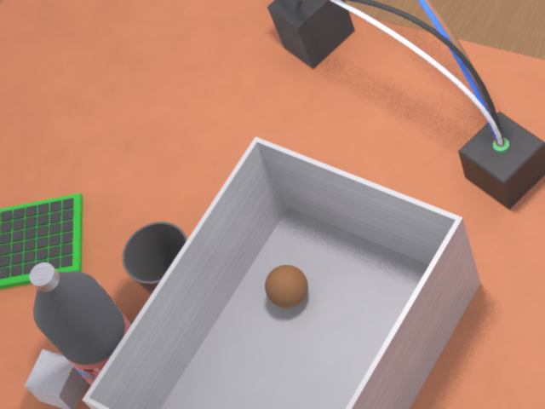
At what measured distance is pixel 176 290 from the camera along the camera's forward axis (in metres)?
1.71

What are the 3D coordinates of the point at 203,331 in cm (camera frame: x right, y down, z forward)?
(-9.1, 16.8, 181.1)

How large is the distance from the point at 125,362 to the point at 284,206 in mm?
345

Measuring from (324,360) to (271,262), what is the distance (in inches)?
6.64

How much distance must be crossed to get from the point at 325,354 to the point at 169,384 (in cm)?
20.8

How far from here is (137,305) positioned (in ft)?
6.16

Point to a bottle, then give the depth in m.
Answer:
(77,318), 1.593 m

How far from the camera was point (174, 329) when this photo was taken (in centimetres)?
174.4

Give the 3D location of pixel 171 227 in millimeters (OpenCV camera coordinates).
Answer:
(-133, 31, 1803)

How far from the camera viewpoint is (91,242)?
195.0 centimetres

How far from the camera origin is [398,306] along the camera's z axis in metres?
1.77

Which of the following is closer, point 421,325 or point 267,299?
point 421,325

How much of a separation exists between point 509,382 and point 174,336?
0.42 metres

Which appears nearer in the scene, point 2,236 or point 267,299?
point 267,299

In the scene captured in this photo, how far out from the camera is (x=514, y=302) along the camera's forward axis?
1.74m

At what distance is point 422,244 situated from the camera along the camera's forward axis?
68.54 inches

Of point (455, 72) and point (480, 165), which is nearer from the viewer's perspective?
point (480, 165)

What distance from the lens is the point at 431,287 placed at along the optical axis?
1.61 metres
